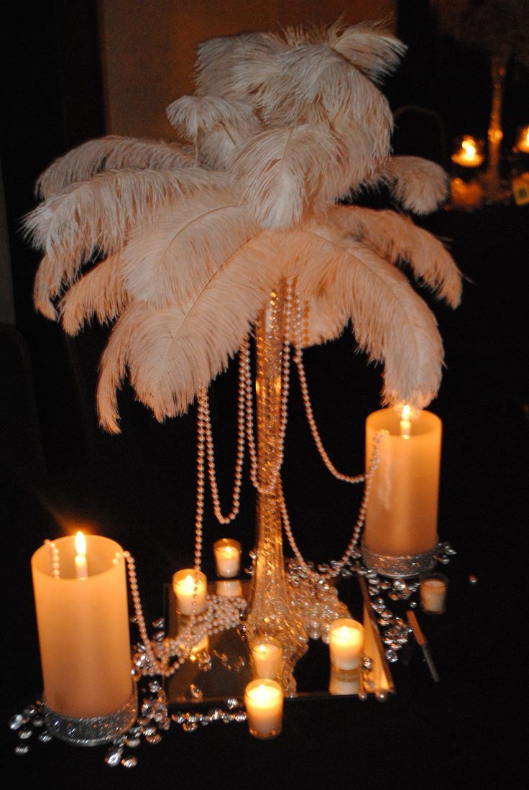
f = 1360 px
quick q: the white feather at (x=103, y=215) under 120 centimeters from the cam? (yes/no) No.
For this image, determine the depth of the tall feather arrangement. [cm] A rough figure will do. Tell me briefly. 173 centimeters or so.
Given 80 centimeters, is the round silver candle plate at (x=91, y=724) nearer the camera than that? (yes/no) No.
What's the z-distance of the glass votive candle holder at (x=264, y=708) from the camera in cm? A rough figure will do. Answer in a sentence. That's 171 centimeters.
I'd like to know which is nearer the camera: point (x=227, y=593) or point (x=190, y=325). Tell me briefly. Closer: point (x=190, y=325)
